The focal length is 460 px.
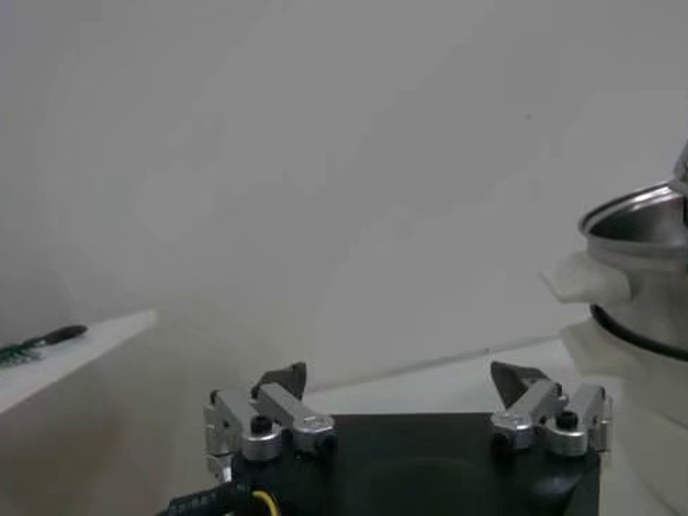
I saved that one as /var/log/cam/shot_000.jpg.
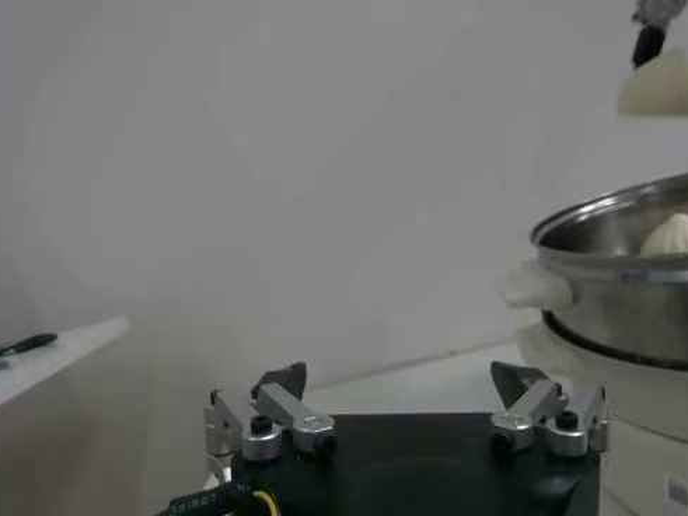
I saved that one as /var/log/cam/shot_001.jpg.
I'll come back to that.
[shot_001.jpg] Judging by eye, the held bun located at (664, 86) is 35.3 cm from the camera.
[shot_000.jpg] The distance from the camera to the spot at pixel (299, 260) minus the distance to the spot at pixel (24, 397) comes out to 24.5 cm.
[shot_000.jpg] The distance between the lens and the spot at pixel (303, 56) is 64.5 cm.
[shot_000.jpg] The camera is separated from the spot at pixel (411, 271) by 68.7 cm.
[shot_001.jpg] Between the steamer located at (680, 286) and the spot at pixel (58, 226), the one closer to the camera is the steamer located at (680, 286).
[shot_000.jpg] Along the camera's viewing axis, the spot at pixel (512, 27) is 59.8 cm out.
